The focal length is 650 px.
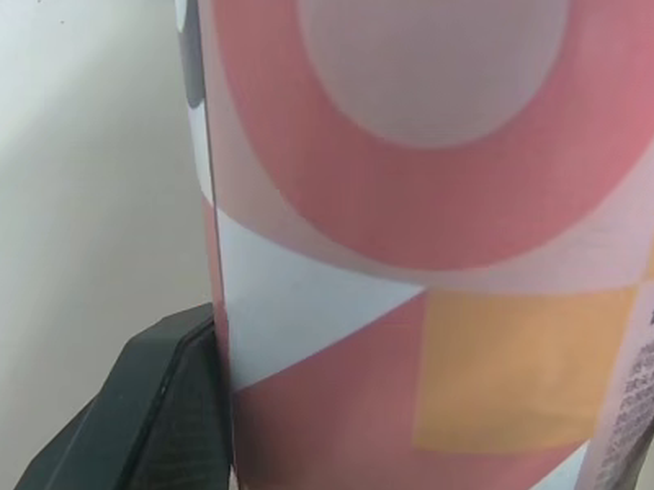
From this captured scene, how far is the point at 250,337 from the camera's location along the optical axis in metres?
0.07

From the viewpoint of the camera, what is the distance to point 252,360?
6.8cm

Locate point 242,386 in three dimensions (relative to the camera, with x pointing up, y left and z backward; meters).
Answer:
(-0.016, 0.009, -0.072)

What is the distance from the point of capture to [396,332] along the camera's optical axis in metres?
0.06

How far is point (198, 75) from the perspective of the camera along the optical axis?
6.4 cm

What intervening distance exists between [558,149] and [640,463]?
0.137 ft

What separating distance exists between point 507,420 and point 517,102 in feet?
0.09

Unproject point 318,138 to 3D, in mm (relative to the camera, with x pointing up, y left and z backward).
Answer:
(9, 1, -56)

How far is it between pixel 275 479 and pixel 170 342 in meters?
0.02

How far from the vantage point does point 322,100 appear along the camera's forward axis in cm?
5.5

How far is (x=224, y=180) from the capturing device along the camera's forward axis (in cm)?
6.3

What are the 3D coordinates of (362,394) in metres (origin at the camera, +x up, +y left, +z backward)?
(-0.014, -0.003, -0.061)

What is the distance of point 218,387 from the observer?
79 mm

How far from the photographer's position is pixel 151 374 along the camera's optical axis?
69 mm

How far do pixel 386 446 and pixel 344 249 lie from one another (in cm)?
2.0

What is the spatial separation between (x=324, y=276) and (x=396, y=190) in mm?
11

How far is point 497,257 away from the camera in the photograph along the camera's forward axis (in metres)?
0.05
